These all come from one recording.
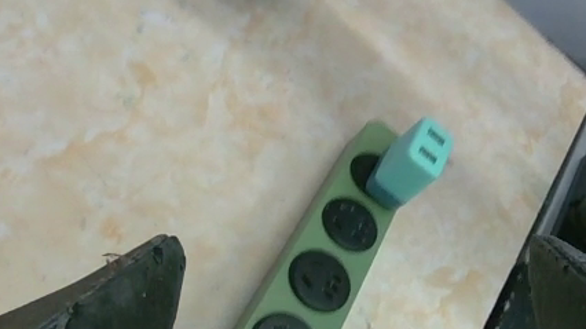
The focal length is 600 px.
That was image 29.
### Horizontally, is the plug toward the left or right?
right

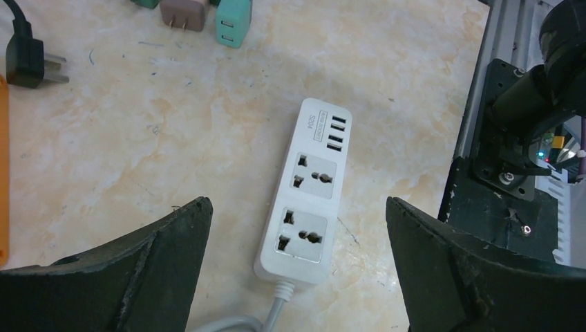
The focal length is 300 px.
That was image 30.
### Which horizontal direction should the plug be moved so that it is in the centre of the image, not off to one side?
right

